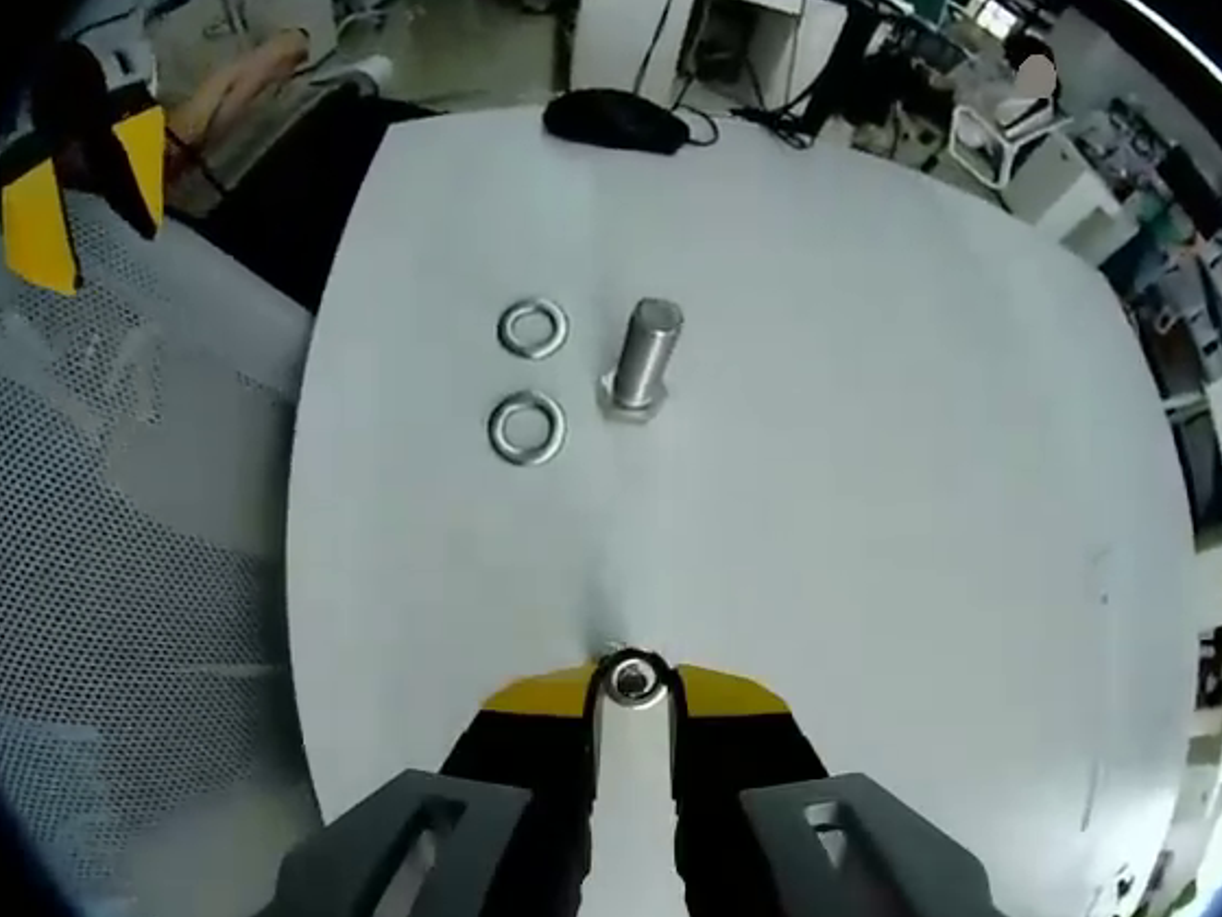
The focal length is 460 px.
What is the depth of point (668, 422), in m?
0.22
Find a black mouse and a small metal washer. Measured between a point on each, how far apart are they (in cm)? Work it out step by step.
Black mouse: at (598, 116), depth ≈ 26.6 cm
Small metal washer: at (526, 400), depth ≈ 21.3 cm
Offset across the image ≈ 22.7 cm
Depth offset = 26.6 - 21.3 = 5.3 cm
Total distance = √(offset across the image² + depth offset²) = √(22.7² + 5.3²) = 23.3 cm
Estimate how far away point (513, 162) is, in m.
0.27
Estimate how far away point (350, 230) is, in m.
0.24
